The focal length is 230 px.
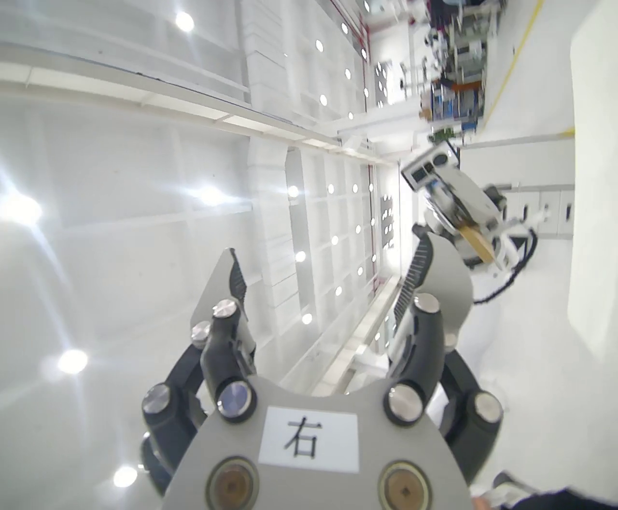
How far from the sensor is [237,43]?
12.211ft

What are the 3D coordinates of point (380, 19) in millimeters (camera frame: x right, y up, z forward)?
(1663, 5307, 5251)

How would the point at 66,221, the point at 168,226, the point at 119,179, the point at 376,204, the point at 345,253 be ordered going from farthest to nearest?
the point at 376,204 > the point at 345,253 > the point at 168,226 > the point at 119,179 > the point at 66,221

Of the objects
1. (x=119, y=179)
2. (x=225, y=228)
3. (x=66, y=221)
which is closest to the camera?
(x=66, y=221)

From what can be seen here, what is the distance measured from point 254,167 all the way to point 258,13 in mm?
2501

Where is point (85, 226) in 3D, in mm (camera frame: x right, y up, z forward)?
(-2629, 163, 2525)

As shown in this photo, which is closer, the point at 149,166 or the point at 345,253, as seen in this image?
the point at 149,166

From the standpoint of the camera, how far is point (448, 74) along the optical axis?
14.102ft

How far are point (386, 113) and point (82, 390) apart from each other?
21.649 ft

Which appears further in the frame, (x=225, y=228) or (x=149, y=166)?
(x=225, y=228)

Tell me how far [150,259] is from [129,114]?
187.7cm

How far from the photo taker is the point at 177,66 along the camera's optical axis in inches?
121.73

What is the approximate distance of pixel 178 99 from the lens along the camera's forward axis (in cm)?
280.7

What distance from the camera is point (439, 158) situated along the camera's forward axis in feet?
0.890

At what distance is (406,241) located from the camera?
6680 mm

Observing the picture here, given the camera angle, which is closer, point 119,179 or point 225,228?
point 119,179

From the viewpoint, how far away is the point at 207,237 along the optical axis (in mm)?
3547

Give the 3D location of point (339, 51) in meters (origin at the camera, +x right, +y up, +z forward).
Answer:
(0.651, 4.312, 5.121)

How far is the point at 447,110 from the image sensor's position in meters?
4.614

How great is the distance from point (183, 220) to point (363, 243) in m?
4.505

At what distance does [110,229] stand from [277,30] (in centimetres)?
420.0

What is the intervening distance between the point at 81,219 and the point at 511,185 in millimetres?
4129

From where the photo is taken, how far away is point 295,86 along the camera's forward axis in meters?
4.296
